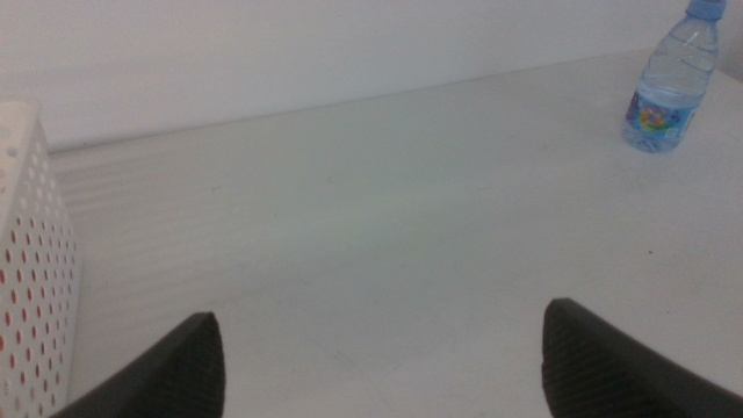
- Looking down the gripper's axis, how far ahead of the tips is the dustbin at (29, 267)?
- 18.2 centimeters
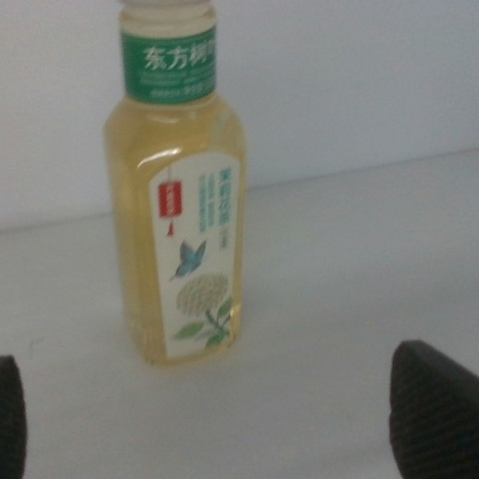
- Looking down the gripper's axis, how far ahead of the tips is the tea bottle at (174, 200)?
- 15.0 centimeters
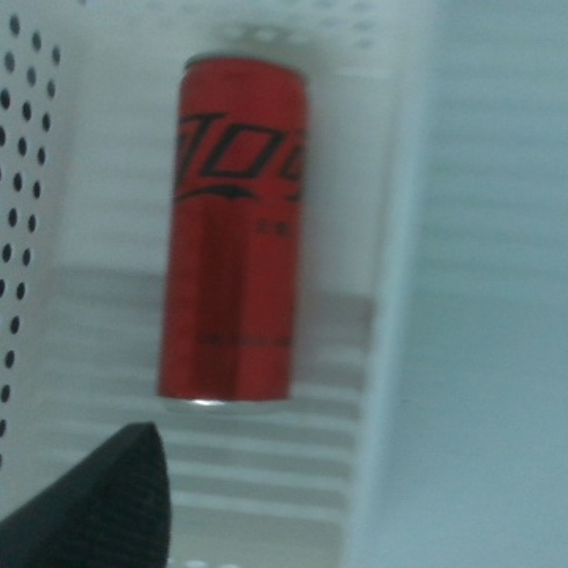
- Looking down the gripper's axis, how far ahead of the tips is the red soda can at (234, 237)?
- 17.0 centimeters
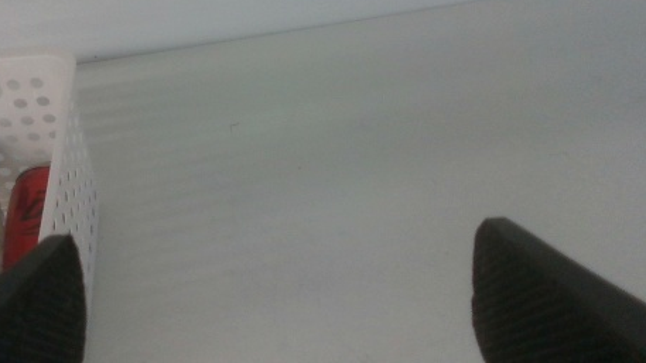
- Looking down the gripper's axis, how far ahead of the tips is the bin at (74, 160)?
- 25.1 centimeters
